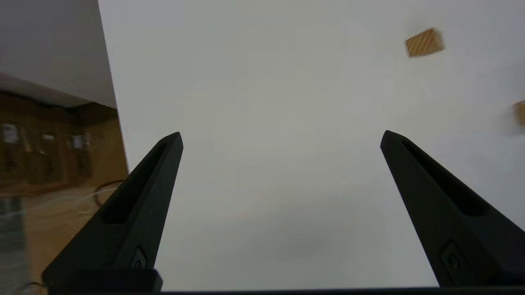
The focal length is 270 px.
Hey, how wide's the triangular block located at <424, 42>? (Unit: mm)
30 mm

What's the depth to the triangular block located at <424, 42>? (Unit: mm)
345 mm

